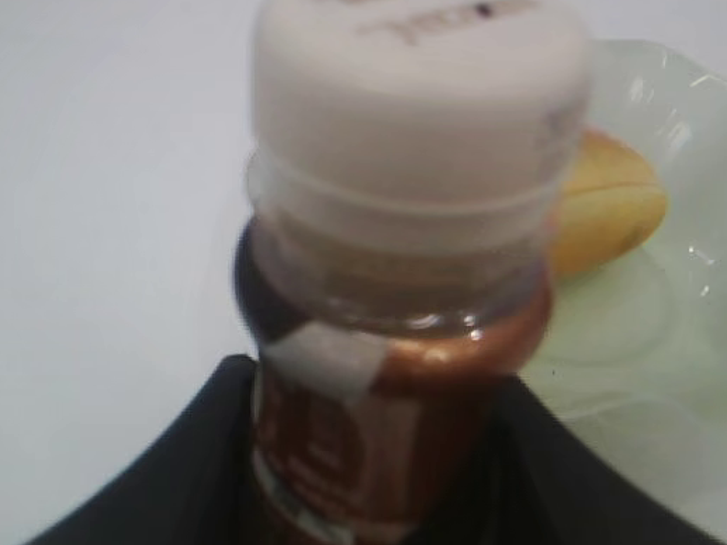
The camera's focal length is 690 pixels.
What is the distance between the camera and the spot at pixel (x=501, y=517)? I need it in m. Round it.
0.10

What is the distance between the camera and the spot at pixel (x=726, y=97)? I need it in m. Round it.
0.30

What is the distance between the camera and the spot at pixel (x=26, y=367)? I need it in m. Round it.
0.23

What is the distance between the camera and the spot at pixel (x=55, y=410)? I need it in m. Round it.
0.22

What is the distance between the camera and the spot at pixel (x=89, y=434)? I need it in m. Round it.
0.21

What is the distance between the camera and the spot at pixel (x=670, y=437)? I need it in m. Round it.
0.24

